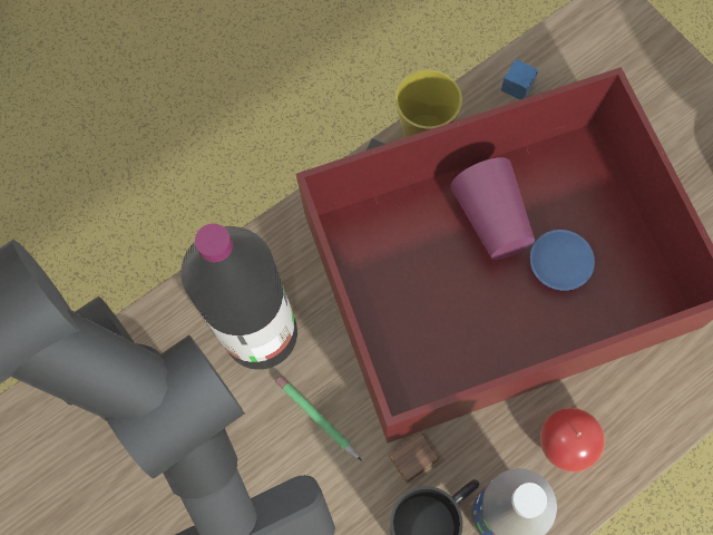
In this image, the depth of the surface at x=484, y=338 is roughly 104.8 centimetres.
The surface at x=168, y=287 appears at a camera distance of 108.5 centimetres.
Of the surface at x=21, y=478 and the surface at x=25, y=36, the camera is closer to the surface at x=21, y=478.
Measured in 3D, the distance from the cup seen at x=427, y=101 to the block seen at x=519, y=79 is 12.2 centimetres.
Going straight from the surface at x=484, y=338 to the surface at x=25, y=36 covers 159.7 centimetres.
Relative to the camera, the block seen at x=519, y=79 sits at a depth of 112.7 centimetres.
The camera sees the surface at x=253, y=361 at a depth of 100.9 centimetres.
